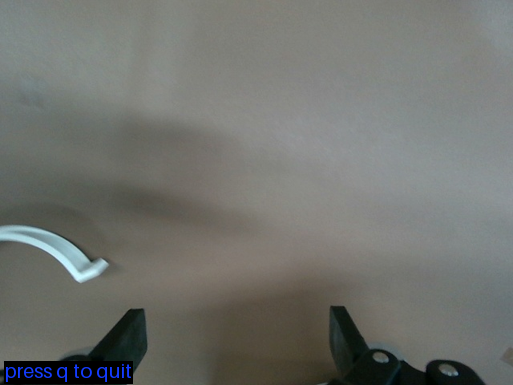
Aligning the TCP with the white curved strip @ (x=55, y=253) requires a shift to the left.
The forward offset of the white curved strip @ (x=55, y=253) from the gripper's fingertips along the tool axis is 16.0 cm.
